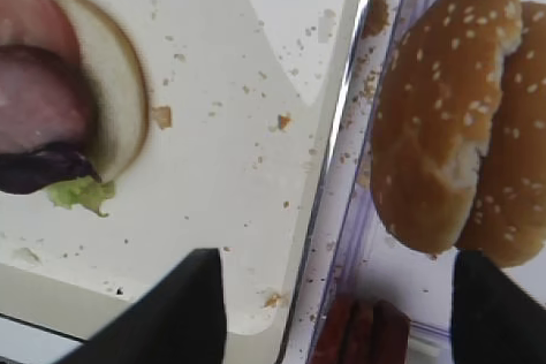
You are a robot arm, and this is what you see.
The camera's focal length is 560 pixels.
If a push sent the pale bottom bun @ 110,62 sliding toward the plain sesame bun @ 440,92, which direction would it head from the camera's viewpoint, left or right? right
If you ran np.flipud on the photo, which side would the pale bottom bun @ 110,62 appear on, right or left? left
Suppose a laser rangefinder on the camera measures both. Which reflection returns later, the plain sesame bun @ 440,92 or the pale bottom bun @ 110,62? the pale bottom bun
